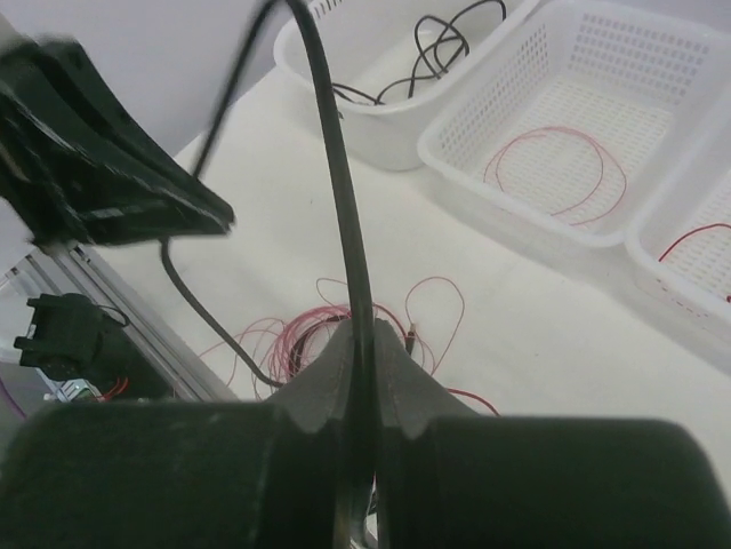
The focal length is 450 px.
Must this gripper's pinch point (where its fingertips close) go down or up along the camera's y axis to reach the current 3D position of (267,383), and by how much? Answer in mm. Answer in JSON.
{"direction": "down", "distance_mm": 111}

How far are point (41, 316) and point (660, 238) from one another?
2.311 feet

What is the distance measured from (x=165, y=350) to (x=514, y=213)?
48.6 centimetres

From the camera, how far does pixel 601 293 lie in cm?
52.5

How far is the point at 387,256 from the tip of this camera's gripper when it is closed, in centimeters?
46.0

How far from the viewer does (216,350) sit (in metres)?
0.59

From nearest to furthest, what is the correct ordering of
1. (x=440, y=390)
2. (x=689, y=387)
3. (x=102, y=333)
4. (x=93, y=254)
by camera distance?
1. (x=440, y=390)
2. (x=689, y=387)
3. (x=102, y=333)
4. (x=93, y=254)

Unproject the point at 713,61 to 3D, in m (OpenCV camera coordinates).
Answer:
(0.429, -0.271, 0.547)

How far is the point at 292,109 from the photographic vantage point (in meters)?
0.78

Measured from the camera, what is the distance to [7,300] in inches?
27.88

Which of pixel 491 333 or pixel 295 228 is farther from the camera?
pixel 295 228

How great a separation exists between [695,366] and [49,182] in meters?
0.58

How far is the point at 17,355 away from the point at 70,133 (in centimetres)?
38.8

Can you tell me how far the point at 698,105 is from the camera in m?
0.56

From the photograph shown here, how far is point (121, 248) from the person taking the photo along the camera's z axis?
0.71 m

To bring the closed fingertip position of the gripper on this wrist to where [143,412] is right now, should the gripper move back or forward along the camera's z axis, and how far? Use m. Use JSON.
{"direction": "back", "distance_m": 0.115}

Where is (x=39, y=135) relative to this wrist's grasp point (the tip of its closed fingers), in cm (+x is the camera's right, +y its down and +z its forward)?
(-15.5, -8.7, 6.2)

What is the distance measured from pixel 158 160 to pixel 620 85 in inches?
26.06

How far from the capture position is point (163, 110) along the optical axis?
79.0cm

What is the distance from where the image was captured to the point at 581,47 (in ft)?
2.11

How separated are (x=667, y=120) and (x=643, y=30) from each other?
0.12 m

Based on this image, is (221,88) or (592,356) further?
(221,88)

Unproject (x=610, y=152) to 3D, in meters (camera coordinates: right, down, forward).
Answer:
(0.334, -0.175, 0.606)

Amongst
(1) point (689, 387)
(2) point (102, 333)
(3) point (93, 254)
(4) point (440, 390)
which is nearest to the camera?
(4) point (440, 390)

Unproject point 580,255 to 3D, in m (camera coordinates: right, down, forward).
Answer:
(0.263, -0.030, 0.545)

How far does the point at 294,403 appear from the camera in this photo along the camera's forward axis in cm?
8.1

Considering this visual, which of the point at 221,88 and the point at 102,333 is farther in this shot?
the point at 221,88
